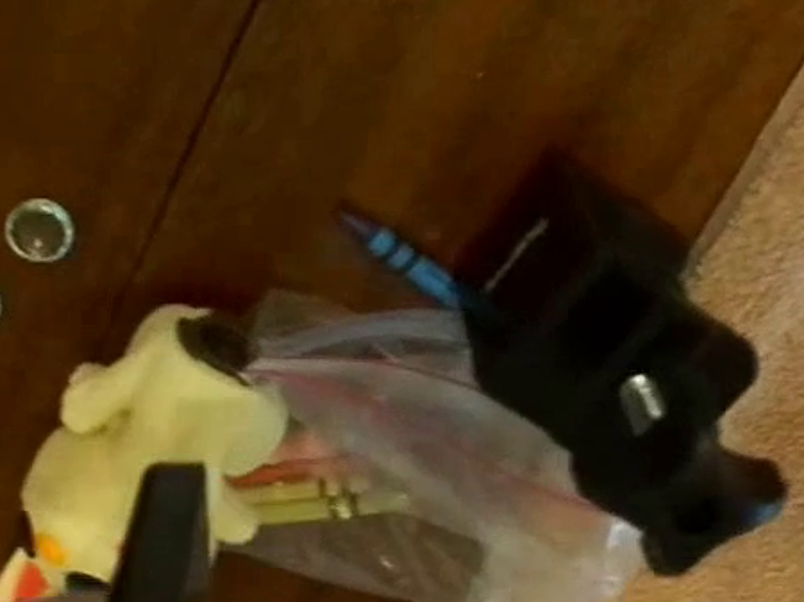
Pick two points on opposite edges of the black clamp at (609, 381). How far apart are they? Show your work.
Actual size ≈ 4.7 cm
Edge pixels: (550, 438), (694, 301)
Size in pixels = √((694 − 550)² + (438 − 301)²) = 199 px
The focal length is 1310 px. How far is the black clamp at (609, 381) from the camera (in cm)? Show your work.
Distance from the camera = focal length × actual size ÷ size in pixels = 1310 × 4.7 ÷ 199 = 30.9 cm
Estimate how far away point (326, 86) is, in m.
0.35
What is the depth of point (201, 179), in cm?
36.6
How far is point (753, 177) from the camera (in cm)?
36.2
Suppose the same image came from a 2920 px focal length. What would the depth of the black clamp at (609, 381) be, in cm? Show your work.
Distance from the camera = focal length × actual size ÷ size in pixels = 2920 × 4.7 ÷ 199 = 69.0 cm
